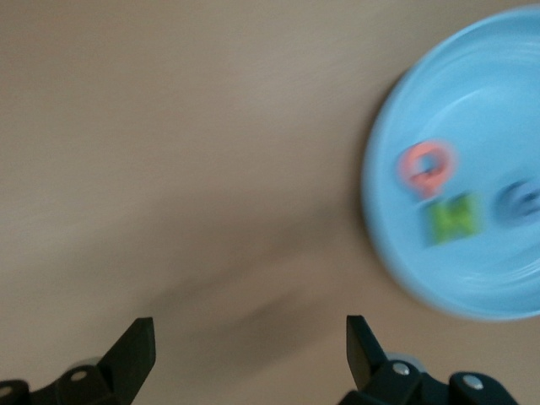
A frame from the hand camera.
How far should I advance the hand so its fingertips are level with the blue plate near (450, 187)? Reply in plain English. The remaining forward travel before the fingers are even with the blue plate is 6.8 cm.
In tool terms, how much left/right and up/down until the tool tip points at the blue plate? Reply in plain English. You point straight at the blue plate after moving 13.5 cm to the right and 6.3 cm up.
